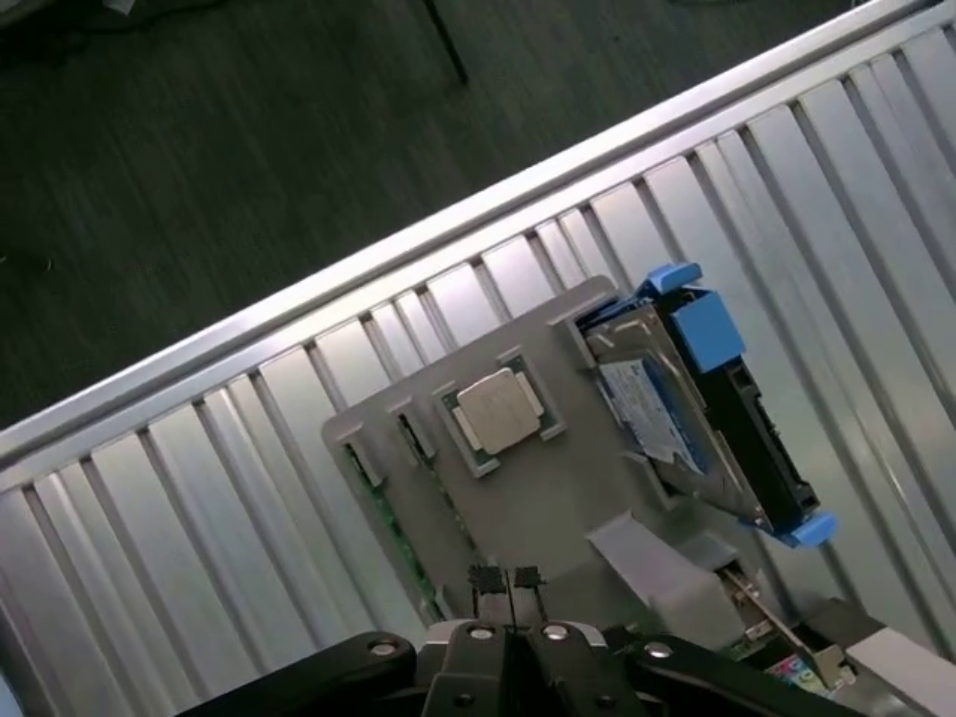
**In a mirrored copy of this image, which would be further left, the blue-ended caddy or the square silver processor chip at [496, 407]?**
the blue-ended caddy

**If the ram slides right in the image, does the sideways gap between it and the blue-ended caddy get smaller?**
yes

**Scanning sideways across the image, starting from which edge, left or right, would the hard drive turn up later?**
left

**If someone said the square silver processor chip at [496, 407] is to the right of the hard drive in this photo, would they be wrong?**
yes

